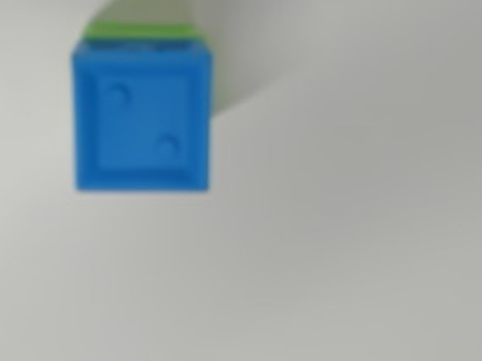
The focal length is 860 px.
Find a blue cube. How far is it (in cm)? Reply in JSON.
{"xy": [142, 89], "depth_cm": 33.1}
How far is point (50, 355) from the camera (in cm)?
47.9
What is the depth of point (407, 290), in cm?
46.6
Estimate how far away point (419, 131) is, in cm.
43.9
